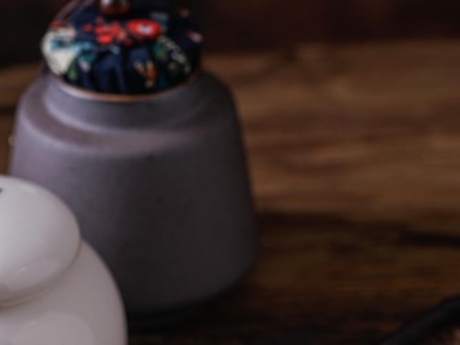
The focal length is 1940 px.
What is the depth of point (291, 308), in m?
0.73
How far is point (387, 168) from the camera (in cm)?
83.8
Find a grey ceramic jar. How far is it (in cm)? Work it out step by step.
Pixel: (147, 186)
Edge pixels: (40, 76), (238, 279)
Apparent size = √((238 - 40)² + (279 - 76)²) = 284 px
Real size ≈ 10.0 cm
Depth = focal length · real size / apparent size = 1940 · 10.0 / 284 = 68.3 cm
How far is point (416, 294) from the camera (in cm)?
74.1
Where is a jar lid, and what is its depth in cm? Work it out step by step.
Pixel: (121, 41)
Edge pixels: (46, 33), (199, 50)
Apparent size = √((199 - 46)² + (50 - 33)²) = 154 px
Real size ≈ 5.3 cm
Depth = focal length · real size / apparent size = 1940 · 5.3 / 154 = 66.8 cm
